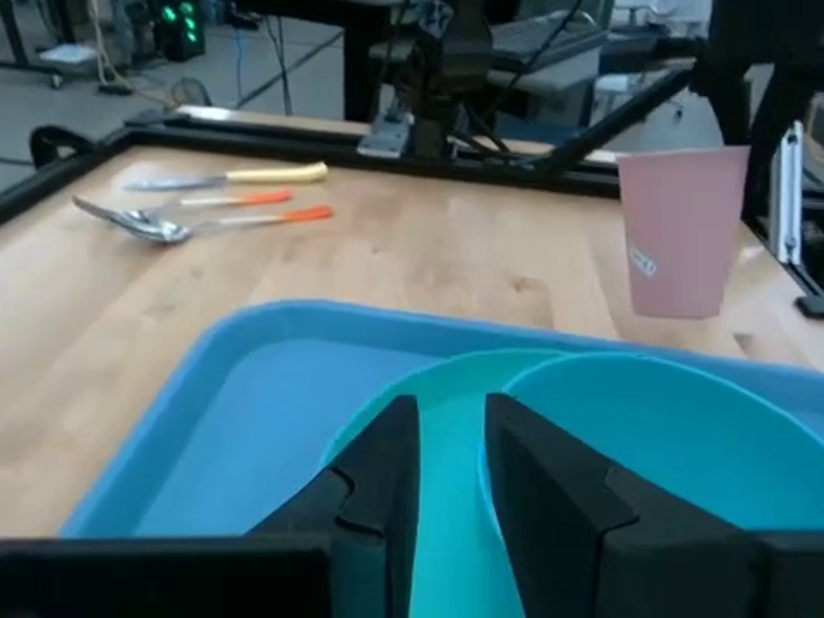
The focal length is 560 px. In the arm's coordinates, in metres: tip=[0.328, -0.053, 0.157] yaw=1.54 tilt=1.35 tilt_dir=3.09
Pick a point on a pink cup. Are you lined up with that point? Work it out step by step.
Pink cup: at (682, 186)
Going straight down, the gripper lands: below the image
Gap right in the image ≈ 0.181 m
Gap up in the image ≈ 0.268 m
Image right, in the arm's axes = (cos(yaw), sin(yaw)) = (cos(1.54), sin(1.54)) = (0.031, 1.000)
Image up, in the arm's axes = (-sin(yaw), cos(yaw)) = (-1.000, 0.031)
Move = gap right × image right + gap up × image up = 0.181 × (0.031, 1.000) + 0.268 × (-1.000, 0.031) = (-0.262, 0.189) m
Target = tip + move = (0.328, -0.053) + (-0.262, 0.189) = (0.066, 0.136) m
Length of the move = √((-0.262)² + 0.189²) = 0.323 m
Lined up (within 0.02 m)? 0.323 ≥ 0.02, so no
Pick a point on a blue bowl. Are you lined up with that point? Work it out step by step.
Blue bowl: at (682, 426)
Going straight down, the gripper lands: below the image
Gap right in the image ≈ 0.134 m
Gap up in the image ≈ 0.106 m
Image right, in the arm's axes = (cos(yaw), sin(yaw)) = (cos(1.54), sin(1.54)) = (0.031, 1.000)
Image up, in the arm's axes = (-sin(yaw), cos(yaw)) = (-1.000, 0.031)
Move = gap right × image right + gap up × image up = 0.134 × (0.031, 1.000) + 0.106 × (-1.000, 0.031) = (-0.102, 0.137) m
Target = tip + move = (0.328, -0.053) + (-0.102, 0.137) = (0.226, 0.084) m
Length of the move = √((-0.102)² + 0.137²) = 0.171 m
Lined up (within 0.02 m)? 0.171 ≥ 0.02, so no
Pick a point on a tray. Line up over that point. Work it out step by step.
Tray: at (273, 380)
Going straight down, the gripper lands: below the image
Gap right in the image ≈ -0.071 m
Gap up in the image ≈ 0.188 m
Image right, in the arm's axes = (cos(yaw), sin(yaw)) = (cos(1.54), sin(1.54)) = (0.031, 1.000)
Image up, in the arm's axes = (-sin(yaw), cos(yaw)) = (-1.000, 0.031)
Move = gap right × image right + gap up × image up = -0.071 × (0.031, 1.000) + 0.188 × (-1.000, 0.031) = (-0.190, -0.065) m
Target = tip + move = (0.328, -0.053) + (-0.190, -0.065) = (0.138, -0.118) m
Length of the move = √((-0.190)² + (-0.065)²) = 0.201 m
Already lined up (within 0.02 m)? 0.201 ≥ 0.02, so no
